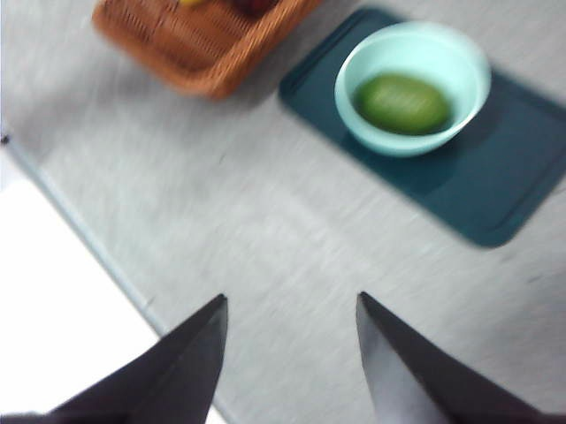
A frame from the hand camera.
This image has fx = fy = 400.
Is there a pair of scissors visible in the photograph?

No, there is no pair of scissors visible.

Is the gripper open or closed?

The gripper is open.

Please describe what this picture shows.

A robot's or hand-held gripper is positioned above a grey surface on which there are a dark tray holding a pale green bowl with a green, rounded item inside, and a brown container partly in view at the top.

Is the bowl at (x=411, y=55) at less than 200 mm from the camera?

No.

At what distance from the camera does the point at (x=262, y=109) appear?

Approximately 423 mm.

